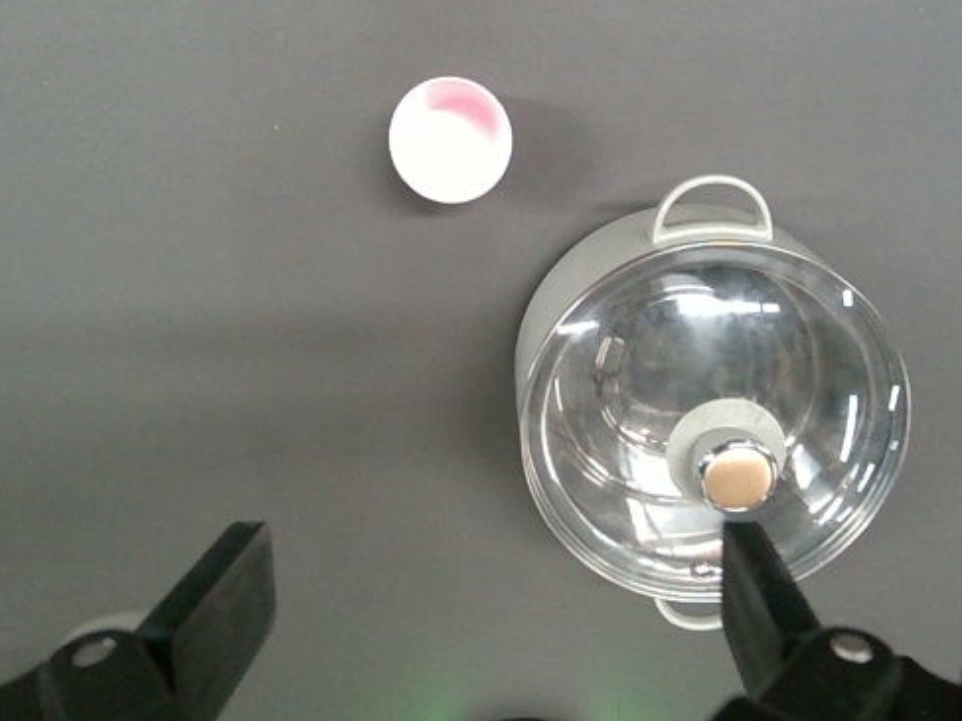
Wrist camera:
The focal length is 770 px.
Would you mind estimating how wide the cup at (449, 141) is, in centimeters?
7.9 cm

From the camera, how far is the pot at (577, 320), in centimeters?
45.5 cm

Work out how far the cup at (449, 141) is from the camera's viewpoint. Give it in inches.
20.0 in

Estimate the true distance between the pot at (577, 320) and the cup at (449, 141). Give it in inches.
6.0 in

